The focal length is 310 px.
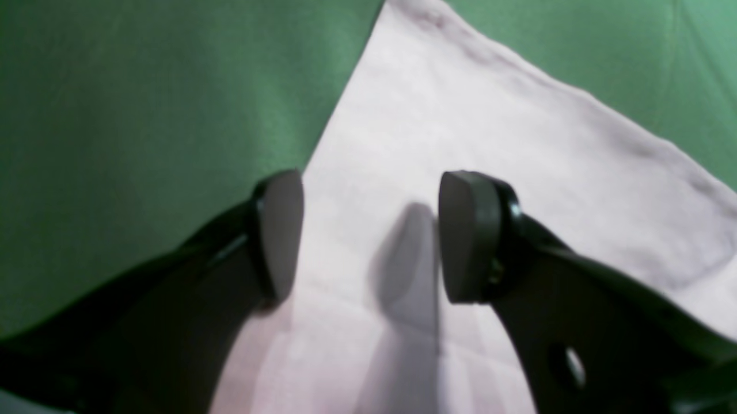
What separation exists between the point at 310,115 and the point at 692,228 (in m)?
0.191

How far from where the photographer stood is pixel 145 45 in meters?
0.114

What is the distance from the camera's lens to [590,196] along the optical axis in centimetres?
14.6

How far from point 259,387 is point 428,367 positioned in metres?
0.061

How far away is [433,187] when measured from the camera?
0.130 m

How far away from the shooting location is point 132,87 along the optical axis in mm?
111

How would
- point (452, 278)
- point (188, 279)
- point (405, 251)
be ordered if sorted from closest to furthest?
1. point (188, 279)
2. point (452, 278)
3. point (405, 251)

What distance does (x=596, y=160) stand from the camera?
0.149 metres

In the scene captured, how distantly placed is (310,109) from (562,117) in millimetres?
119

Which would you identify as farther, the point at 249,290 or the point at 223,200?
the point at 223,200

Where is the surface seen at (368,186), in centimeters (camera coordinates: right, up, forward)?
(-0.3, 1.0, 12.4)

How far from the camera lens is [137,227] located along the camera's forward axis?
0.343ft

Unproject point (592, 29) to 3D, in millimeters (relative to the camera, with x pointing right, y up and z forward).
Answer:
(116, 97, 165)

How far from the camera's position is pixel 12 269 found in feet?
0.312

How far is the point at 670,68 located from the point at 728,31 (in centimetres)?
7.0

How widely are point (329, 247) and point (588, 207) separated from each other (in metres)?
0.120

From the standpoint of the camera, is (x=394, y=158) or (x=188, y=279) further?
(x=394, y=158)

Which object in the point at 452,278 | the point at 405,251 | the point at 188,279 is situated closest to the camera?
the point at 188,279

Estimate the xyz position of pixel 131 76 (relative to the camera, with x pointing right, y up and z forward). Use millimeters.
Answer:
(-87, 48, 111)

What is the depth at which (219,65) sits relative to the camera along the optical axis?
0.389 feet

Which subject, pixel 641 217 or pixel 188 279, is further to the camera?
pixel 641 217

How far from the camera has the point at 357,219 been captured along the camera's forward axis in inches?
4.76

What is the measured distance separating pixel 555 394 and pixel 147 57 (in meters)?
0.162
